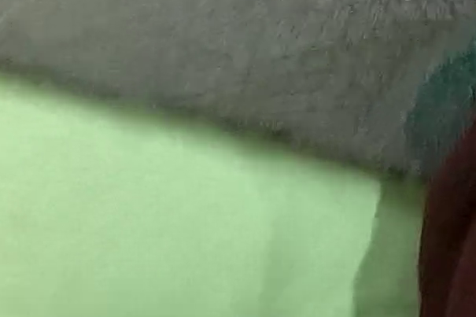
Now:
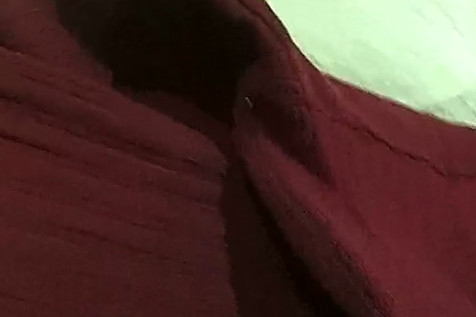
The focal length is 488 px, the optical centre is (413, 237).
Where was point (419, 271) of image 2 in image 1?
out of view
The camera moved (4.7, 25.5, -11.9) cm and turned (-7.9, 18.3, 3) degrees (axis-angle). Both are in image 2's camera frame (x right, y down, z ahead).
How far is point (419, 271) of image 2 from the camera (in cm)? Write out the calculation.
Match in image 1: out of view, so can't triangulate
Depth by eye ≈ 19.0 cm
